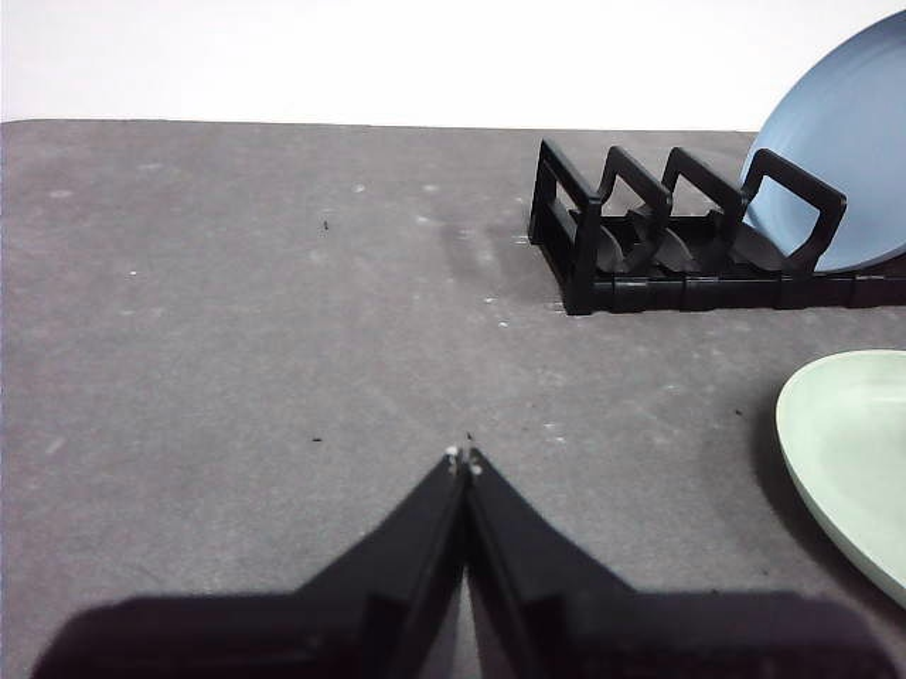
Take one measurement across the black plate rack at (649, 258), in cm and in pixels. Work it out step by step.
True size ≈ 20.6 cm
Opposite edges: (530, 227), (837, 227)
Size in the image = 837 - 530 = 307 px
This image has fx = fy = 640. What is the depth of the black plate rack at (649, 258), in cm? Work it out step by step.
Depth = focal length · true size / size in the image = 640 · 20.6 / 307 = 42.9 cm
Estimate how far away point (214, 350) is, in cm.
35.6
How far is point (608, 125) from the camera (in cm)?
78.3
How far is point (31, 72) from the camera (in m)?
0.64
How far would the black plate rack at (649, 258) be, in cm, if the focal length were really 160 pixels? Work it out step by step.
Depth = focal length · true size / size in the image = 160 · 20.6 / 307 = 10.7 cm
